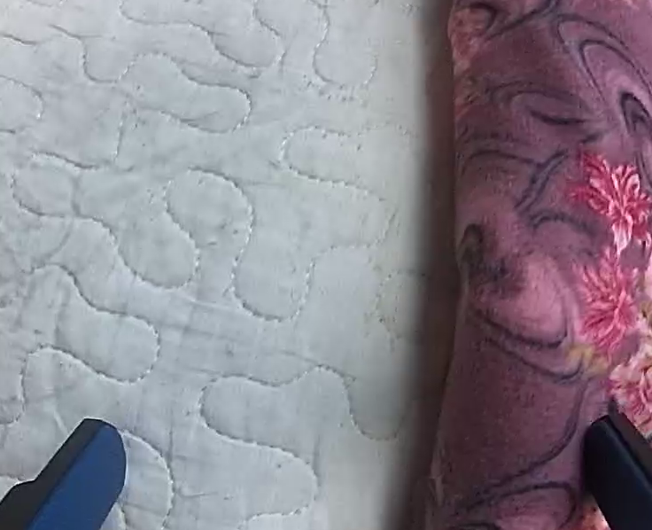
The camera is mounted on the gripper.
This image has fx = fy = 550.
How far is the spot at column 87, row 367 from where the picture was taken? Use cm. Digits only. 10.1
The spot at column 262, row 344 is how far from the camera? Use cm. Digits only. 10.9
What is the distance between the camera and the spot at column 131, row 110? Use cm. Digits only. 11.8
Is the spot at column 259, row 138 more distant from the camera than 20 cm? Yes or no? no
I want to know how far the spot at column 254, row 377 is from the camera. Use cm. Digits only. 10.7
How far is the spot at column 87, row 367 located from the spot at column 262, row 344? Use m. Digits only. 0.036
